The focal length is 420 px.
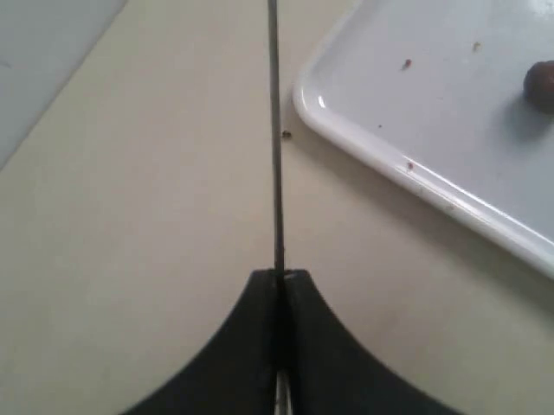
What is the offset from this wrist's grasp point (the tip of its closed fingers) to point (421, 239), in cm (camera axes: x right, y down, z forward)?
(7.6, -0.4, 10.8)

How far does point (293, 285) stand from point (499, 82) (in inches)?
7.85

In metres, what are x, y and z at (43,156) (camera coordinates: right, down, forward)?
(-0.160, -0.022, 0.297)

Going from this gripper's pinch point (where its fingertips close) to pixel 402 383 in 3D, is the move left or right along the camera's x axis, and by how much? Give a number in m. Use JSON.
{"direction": "right", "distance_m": 0.018}

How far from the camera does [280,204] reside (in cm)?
25.1

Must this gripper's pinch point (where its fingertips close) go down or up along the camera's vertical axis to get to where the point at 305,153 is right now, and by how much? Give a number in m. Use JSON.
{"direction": "up", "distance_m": 0.053}

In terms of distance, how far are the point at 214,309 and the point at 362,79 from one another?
0.161 metres

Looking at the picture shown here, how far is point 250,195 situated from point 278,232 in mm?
28

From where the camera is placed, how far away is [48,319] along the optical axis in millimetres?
263

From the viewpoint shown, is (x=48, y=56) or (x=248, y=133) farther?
(x=48, y=56)

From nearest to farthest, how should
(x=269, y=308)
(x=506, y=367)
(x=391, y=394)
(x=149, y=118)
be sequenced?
(x=391, y=394), (x=269, y=308), (x=506, y=367), (x=149, y=118)

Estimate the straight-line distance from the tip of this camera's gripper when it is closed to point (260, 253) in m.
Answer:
0.126

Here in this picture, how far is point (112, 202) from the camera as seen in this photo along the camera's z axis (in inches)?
10.84

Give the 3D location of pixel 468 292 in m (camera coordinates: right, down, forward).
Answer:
(0.097, 0.052, 0.216)

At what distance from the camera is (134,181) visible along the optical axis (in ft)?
0.905

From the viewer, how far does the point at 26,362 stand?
0.258 metres

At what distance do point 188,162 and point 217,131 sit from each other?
27 mm

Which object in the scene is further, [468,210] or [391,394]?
[468,210]

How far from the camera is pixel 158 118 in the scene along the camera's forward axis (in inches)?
11.24

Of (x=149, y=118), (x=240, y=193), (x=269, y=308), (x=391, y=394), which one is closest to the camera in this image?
(x=391, y=394)

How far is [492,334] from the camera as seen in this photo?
0.684 feet

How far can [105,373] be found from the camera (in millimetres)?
246

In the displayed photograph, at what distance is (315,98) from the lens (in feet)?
0.851

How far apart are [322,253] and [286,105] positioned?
0.096 metres

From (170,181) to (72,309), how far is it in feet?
0.317

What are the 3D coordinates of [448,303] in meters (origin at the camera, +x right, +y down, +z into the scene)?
(0.087, 0.058, 0.216)
